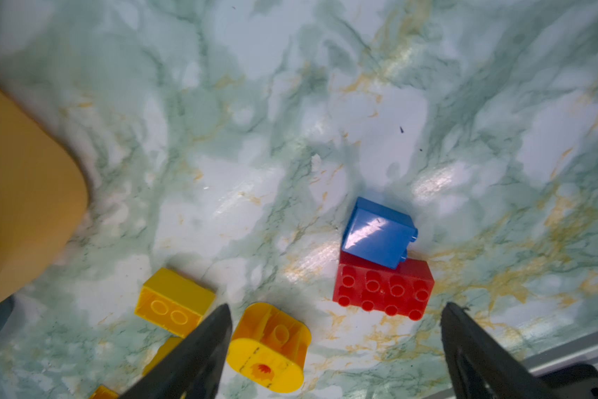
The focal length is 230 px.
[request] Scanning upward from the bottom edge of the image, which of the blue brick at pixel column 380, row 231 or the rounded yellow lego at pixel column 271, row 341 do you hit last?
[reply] The blue brick
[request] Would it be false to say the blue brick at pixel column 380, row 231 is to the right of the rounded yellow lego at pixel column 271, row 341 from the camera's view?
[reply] No
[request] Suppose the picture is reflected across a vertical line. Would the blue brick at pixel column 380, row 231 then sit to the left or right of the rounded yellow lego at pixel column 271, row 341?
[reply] Left
